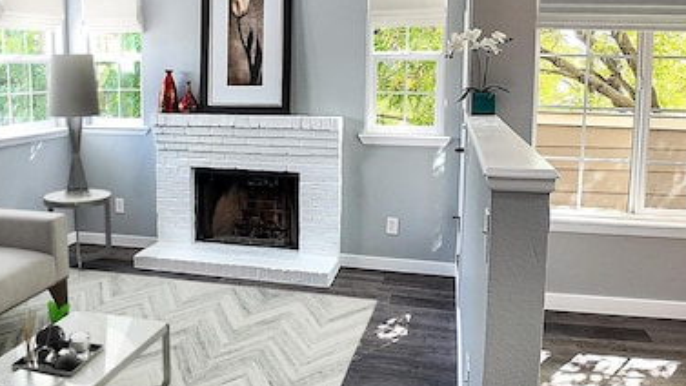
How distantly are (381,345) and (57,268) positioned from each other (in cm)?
185

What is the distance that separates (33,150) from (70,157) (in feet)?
1.70

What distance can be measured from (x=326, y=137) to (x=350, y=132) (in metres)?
0.23

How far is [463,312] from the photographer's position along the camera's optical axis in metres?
3.62

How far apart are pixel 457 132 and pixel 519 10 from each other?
109cm

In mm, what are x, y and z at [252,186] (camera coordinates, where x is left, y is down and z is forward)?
(694, -48, 5167)

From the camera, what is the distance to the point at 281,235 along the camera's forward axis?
5.19 m

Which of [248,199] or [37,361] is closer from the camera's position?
[37,361]

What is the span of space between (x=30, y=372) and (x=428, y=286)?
2.95m

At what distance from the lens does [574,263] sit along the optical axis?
4378 mm

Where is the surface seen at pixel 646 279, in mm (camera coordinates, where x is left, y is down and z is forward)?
(-1764, 496, 4365)

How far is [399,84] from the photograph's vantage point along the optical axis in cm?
498

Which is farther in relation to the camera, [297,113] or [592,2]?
[297,113]

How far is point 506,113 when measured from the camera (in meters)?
4.12

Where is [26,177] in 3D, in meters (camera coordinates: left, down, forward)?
(2.37, -0.11, 4.87)

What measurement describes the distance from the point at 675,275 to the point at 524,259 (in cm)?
306

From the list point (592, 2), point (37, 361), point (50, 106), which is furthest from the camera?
point (50, 106)

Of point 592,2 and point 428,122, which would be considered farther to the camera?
point 428,122

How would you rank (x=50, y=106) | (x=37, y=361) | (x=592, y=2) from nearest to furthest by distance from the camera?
(x=37, y=361), (x=592, y=2), (x=50, y=106)

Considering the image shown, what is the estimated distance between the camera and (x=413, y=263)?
201 inches

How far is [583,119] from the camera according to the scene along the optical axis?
432 centimetres

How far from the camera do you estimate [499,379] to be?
178 centimetres

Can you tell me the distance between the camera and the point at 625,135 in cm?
434
